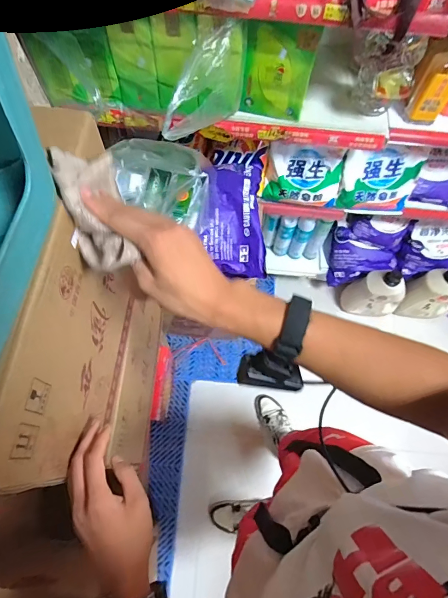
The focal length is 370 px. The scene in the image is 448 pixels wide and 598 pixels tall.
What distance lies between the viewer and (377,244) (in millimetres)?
1516

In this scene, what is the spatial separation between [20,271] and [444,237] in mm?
1649

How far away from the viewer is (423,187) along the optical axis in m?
1.280

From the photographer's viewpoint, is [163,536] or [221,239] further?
[163,536]

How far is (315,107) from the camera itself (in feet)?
3.497

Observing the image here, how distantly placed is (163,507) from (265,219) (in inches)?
45.91

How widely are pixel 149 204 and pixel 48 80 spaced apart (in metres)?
0.391

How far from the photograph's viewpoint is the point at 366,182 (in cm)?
118.6

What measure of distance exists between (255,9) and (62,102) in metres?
0.530

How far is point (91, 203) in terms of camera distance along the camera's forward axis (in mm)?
353

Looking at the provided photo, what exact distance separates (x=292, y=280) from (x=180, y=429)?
0.836 m

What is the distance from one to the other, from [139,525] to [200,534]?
1530 mm

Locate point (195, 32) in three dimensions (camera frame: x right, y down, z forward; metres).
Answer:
(-0.059, -0.557, 0.772)

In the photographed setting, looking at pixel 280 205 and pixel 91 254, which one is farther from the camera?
pixel 280 205

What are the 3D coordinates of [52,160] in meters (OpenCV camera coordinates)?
(-0.156, -0.126, 0.335)

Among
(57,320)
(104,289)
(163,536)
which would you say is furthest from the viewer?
(163,536)

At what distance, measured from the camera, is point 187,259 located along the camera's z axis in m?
0.358

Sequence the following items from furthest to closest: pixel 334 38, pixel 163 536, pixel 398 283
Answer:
1. pixel 398 283
2. pixel 163 536
3. pixel 334 38

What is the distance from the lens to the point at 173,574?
133.3cm

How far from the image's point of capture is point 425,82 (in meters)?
0.927

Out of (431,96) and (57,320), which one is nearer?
(57,320)

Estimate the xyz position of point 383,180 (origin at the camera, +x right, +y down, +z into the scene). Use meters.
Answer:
(0.510, -0.380, 1.179)

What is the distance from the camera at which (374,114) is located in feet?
3.297
